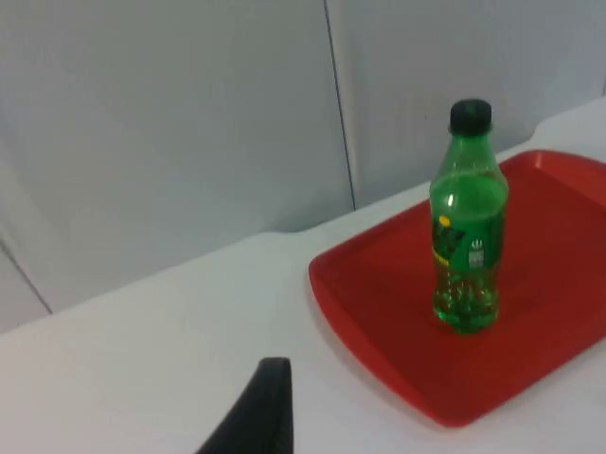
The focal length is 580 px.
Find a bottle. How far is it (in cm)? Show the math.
Pixel: (468, 191)
Opposite edges: (432, 216), (504, 216)
Apparent size = 504 - 432 = 72 px
Real size: about 5.6 cm
Depth = focal length * real size / apparent size = 580 * 5.6 / 72 = 45.1 cm
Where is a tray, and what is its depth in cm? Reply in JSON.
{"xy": [373, 281], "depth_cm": 63.6}
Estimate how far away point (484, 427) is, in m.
0.50
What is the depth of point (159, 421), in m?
0.56
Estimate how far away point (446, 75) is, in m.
0.70
